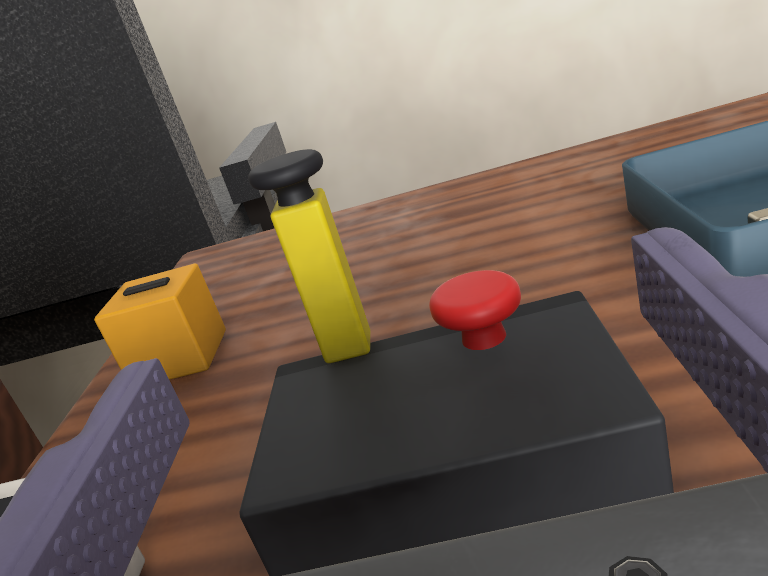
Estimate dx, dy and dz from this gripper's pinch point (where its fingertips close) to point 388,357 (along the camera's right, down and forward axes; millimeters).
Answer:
(-1, 14, 84)

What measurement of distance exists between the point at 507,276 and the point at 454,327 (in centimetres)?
2.4

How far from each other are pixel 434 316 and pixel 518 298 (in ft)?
0.083

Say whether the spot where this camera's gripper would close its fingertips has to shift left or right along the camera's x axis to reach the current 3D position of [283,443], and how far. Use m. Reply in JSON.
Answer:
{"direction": "left", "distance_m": 0.035}

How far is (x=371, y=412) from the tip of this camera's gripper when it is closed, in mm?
64

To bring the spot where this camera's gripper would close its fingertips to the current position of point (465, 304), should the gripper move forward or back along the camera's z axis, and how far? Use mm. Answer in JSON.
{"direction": "forward", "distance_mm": 37}

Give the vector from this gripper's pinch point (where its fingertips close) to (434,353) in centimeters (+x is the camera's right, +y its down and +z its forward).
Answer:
(1.5, 1.2, 7.8)

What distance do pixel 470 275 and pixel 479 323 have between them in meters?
0.023

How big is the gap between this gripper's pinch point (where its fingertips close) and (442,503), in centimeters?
5.9

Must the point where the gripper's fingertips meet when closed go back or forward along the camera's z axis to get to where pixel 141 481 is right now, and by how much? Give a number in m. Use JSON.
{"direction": "back", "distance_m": 0.019}

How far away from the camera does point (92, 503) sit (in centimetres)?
11.6

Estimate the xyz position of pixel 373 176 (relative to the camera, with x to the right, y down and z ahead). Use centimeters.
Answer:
(-3.9, -41.6, 242.9)

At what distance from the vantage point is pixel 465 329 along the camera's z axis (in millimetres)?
190

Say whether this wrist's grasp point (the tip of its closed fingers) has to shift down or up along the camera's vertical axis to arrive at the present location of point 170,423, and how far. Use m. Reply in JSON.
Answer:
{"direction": "down", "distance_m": 0.020}

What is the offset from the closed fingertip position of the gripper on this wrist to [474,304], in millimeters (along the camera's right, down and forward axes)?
(23, -6, 36)

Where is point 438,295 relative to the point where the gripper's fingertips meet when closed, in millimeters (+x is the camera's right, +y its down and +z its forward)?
(14, -9, 47)

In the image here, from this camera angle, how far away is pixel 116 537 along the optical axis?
0.394 ft

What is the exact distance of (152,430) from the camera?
0.142 meters

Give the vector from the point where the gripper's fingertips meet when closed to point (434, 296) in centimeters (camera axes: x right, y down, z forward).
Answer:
(1.3, -0.8, 4.8)

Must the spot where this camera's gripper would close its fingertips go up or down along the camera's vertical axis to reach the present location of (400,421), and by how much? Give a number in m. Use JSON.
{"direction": "down", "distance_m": 0.030}
